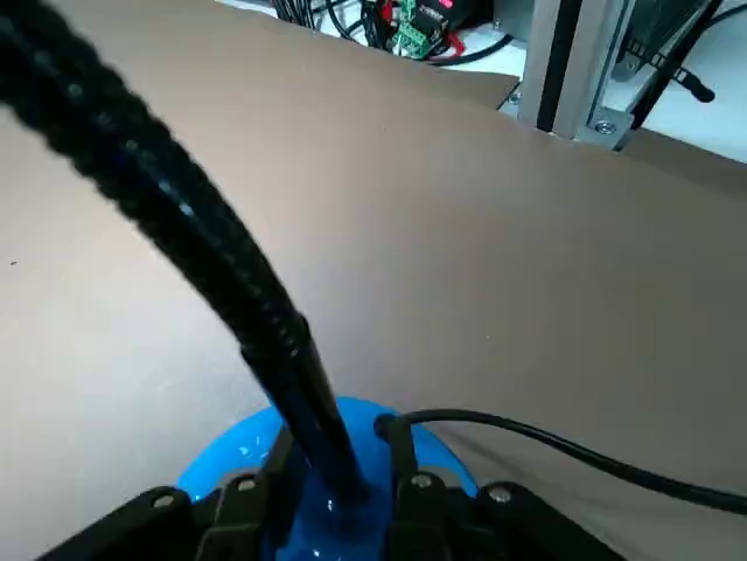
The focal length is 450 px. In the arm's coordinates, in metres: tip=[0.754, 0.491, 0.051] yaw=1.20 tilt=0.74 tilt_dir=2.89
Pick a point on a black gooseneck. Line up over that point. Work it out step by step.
Black gooseneck: at (306, 392)
Going straight down, the gripper lands at: (350, 441)
Error right in the picture ≈ 0.006 m, after correcting for the viewing angle (in raw pixels, the point is left of the landing spot)
Error up in the picture ≈ -0.015 m, after correcting for the viewing angle (in raw pixels, the point is above the landing spot)
Picture right, in the arm's axes = (cos(yaw), sin(yaw)) = (cos(1.20), sin(1.20)) = (0.362, 0.932)
Picture up, in the arm's axes = (-sin(yaw), cos(yaw)) = (-0.932, 0.362)
Move = error right × picture right + error up × picture up = 0.006 × (0.362, 0.932) + (-0.015) × (-0.932, 0.362) = (0.016, 0.000) m
Goal = tip + move = (0.754, 0.491) + (0.016, 0.000) = (0.770, 0.491) m
Length of the move = √(0.016² + 0.000²) = 0.016 m
Lined up before moving (within 0.02 m)? 0.016 < 0.02, so yes
